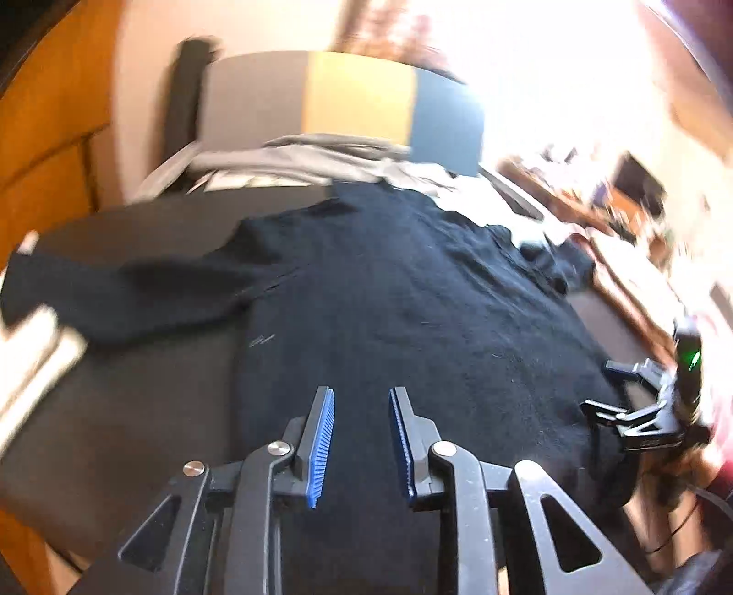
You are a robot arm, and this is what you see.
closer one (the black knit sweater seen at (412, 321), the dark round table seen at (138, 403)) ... dark round table
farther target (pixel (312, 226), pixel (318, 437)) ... pixel (312, 226)
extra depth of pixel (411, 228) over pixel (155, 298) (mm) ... 157
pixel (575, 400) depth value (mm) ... 215
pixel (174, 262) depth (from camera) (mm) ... 233
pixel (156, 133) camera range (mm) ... 794
